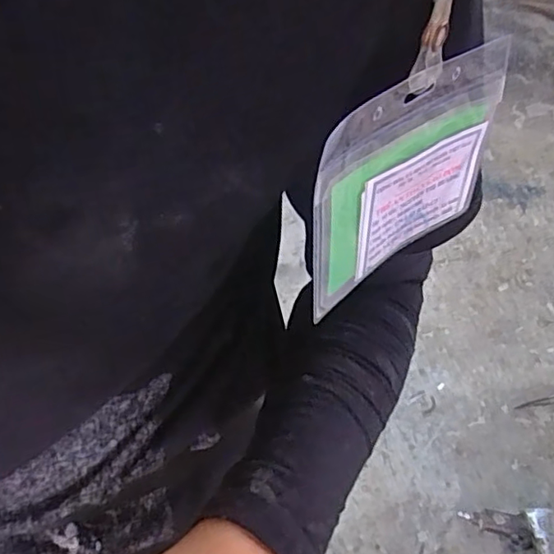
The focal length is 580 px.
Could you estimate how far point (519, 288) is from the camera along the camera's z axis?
1.543 meters

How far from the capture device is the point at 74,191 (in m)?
0.181

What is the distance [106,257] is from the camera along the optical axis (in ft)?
0.621

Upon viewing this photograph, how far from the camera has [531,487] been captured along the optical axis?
1239mm

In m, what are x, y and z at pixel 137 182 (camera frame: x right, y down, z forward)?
(-0.043, -0.030, 0.187)

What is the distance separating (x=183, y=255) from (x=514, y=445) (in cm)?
129.9

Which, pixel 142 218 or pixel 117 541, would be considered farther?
pixel 117 541

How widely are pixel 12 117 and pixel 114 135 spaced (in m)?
0.028

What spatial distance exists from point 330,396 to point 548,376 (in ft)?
4.332

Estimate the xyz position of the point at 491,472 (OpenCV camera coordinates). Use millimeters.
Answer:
(476, 433, 1269)

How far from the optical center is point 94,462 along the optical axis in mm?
329

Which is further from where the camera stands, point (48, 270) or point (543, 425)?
point (543, 425)

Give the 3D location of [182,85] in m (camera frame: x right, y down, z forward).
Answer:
(-0.029, -0.059, 0.180)

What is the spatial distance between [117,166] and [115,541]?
0.880 feet

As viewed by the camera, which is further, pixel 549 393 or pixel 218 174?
pixel 549 393

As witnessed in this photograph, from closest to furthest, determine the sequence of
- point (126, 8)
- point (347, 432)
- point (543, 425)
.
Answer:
1. point (126, 8)
2. point (347, 432)
3. point (543, 425)

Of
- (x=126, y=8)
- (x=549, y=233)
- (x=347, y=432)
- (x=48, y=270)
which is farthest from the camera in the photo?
(x=549, y=233)

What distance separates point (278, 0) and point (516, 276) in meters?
1.544

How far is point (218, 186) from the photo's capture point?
7.65 inches

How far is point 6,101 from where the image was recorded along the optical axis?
0.170 meters

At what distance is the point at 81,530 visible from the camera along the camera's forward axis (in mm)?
361

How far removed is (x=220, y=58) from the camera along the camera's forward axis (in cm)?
17.9

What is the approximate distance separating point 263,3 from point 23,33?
67 mm
